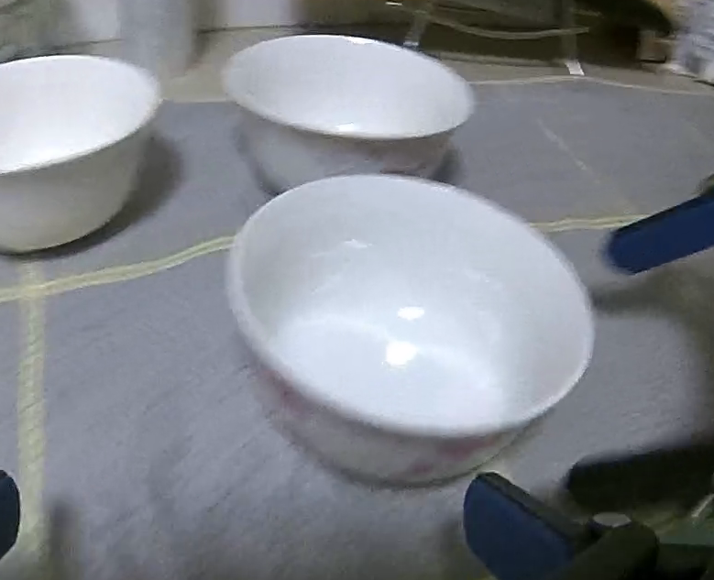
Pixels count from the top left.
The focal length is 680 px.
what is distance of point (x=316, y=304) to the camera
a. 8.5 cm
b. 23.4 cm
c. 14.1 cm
b
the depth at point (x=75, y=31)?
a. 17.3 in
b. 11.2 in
a
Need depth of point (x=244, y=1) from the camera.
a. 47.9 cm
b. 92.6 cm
a
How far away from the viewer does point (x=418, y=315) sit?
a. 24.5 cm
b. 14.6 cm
a
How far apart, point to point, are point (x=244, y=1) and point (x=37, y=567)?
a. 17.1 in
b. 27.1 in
a
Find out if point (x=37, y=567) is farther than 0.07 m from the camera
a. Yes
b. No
a
